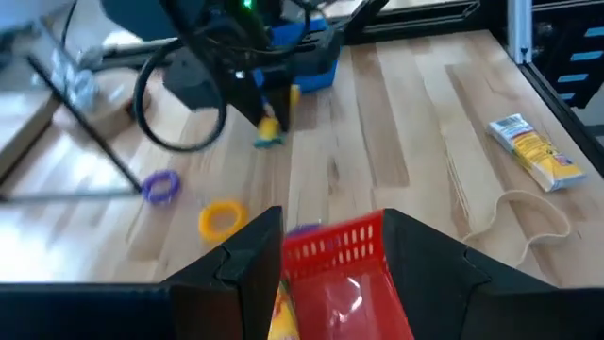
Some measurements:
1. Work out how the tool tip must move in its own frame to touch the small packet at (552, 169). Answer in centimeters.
The fingertips will meet the small packet at (552, 169) after a gripper-frame move of 22.6 cm to the right, 4.0 cm down and 17.6 cm forward.
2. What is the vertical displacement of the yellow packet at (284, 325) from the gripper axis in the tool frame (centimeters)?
The yellow packet at (284, 325) is 12.5 cm down.
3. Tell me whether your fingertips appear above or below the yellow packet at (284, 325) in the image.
The fingertips appear above the yellow packet at (284, 325) in the image.
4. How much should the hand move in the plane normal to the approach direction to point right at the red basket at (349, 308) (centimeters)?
The alignment correction needed for the red basket at (349, 308) in the gripper's frame is 2.7 cm to the right and 13.7 cm down.
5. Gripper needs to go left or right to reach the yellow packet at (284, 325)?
Pretty sure it's left.
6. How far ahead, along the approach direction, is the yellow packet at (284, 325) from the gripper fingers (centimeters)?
Estimated 7.4 cm.
